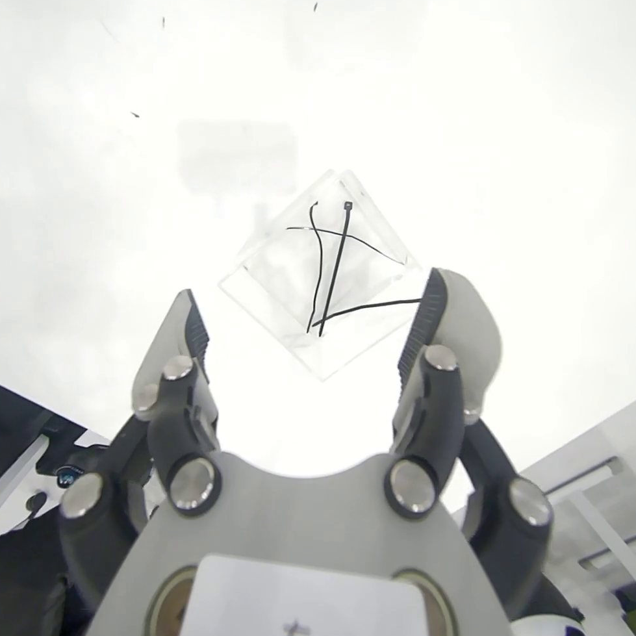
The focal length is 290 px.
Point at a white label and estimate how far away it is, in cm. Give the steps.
Position in the image: (240, 601)
Edge pixels: (190, 599), (423, 599)
Apparent size = 423 - 190 = 233 px
True size ≈ 3.5 cm
Depth = focal length * true size / apparent size = 290 * 3.5 / 233 = 4.4 cm
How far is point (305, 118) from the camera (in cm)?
16.7
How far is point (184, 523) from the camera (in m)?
0.05
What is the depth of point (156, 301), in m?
0.21
